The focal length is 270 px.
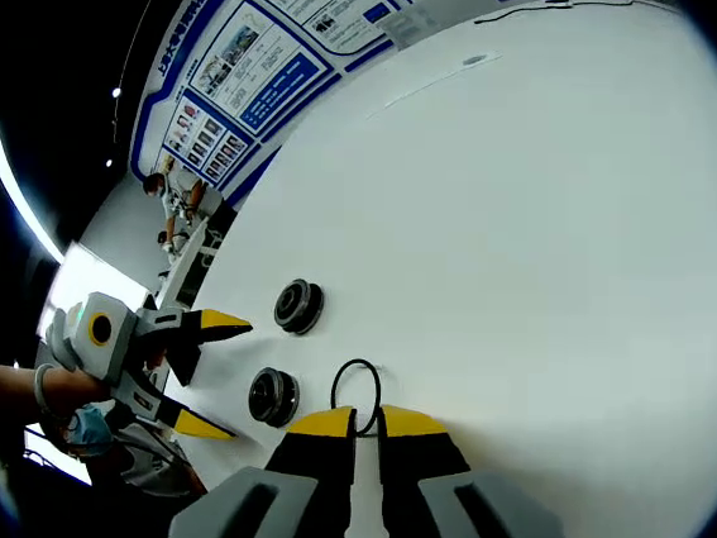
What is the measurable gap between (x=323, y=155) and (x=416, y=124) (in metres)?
0.216

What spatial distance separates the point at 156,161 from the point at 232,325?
13.476ft

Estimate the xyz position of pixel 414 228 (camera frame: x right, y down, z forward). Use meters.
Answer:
(0.039, -0.029, 0.184)

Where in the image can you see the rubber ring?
[337, 379]

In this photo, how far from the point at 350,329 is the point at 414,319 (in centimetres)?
4.8

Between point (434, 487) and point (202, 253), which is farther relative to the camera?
point (202, 253)

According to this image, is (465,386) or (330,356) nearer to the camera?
(465,386)

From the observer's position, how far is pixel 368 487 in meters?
0.102

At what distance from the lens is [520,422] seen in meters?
0.080

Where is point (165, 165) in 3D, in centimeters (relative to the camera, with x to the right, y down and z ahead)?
(-272.0, -148.8, 284.0)

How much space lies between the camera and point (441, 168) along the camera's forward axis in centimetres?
19.9

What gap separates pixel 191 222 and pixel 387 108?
88.61 inches

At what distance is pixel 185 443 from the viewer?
259 mm

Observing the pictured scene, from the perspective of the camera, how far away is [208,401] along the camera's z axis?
0.263 m

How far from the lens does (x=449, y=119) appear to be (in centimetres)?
23.6

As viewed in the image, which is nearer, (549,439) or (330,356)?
(549,439)

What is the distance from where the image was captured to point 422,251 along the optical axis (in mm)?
167

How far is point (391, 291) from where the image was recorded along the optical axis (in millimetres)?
167
